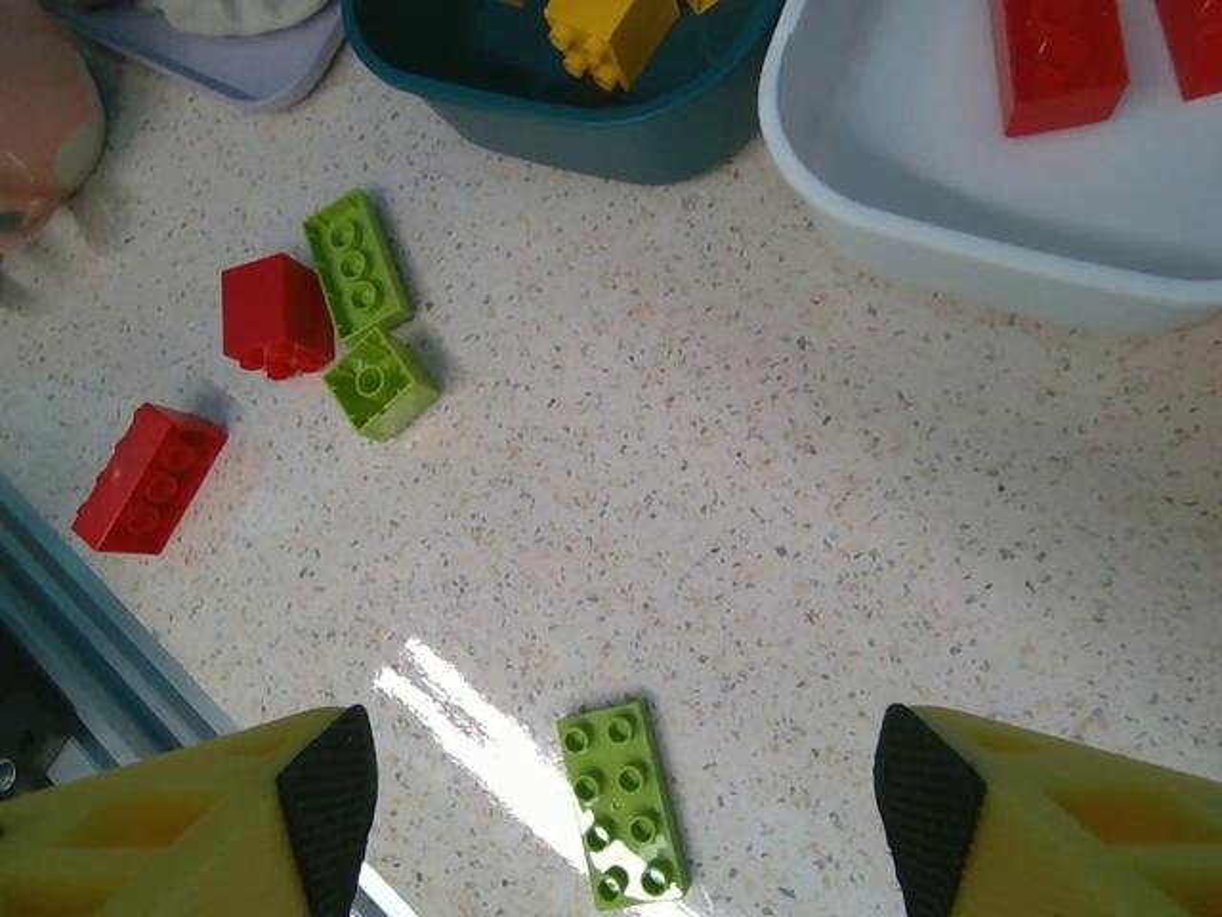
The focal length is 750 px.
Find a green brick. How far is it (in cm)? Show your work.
Location: (379, 383)
Endpoints: (352, 350), (409, 422)
Span in pixels = √((409 - 352)² + (422 - 350)²) = 92 px
Actual span ≈ 3.7 cm
Distance = focal length × actual span / span in pixels = 750 × 3.7 / 92 = 30.2 cm
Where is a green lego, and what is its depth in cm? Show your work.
Location: (631, 831)
Endpoints: (579, 817), (667, 797)
Span in pixels = √((667 - 579)² + (817 - 797)²) = 90 px
Actual span ≈ 3.1 cm
Distance = focal length × actual span / span in pixels = 750 × 3.1 / 90 = 25.8 cm
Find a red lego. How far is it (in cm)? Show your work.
Location: (146, 488)
Endpoints: (109, 550), (187, 414)
Span in pixels = √((187 - 109)² + (550 - 414)²) = 157 px
Actual span ≈ 6.6 cm
Distance = focal length × actual span / span in pixels = 750 × 6.6 / 157 = 31.5 cm
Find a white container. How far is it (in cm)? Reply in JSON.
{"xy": [1089, 228], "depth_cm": 24.3}
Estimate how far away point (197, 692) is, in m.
0.32
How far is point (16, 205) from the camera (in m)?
0.36
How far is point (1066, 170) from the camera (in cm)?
24.8
